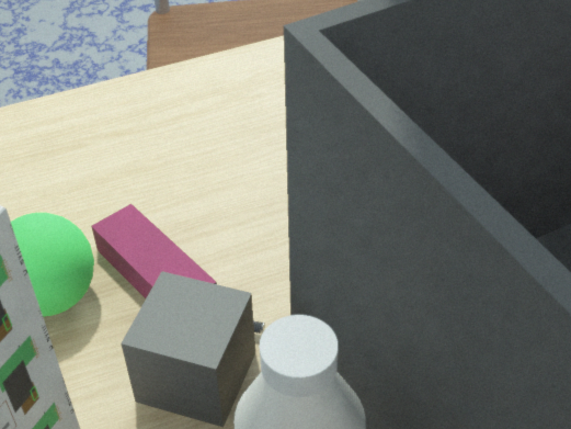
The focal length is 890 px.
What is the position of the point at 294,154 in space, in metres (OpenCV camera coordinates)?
(0.004, -0.030, 0.453)

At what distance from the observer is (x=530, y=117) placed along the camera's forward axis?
52.5cm

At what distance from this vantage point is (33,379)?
1.371 feet

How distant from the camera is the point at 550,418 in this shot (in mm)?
318

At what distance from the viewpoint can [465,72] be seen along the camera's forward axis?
47.3cm

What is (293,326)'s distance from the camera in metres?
0.348

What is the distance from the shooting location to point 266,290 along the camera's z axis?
1.927 ft

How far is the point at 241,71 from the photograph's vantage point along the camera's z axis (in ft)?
2.516

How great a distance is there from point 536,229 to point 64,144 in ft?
1.189

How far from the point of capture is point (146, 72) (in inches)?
30.31

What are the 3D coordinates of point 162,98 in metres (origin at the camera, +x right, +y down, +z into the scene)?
(-0.102, -0.097, 0.743)

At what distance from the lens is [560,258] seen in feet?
1.965

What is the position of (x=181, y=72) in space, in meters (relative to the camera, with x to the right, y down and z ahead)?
(-0.090, -0.122, 0.768)
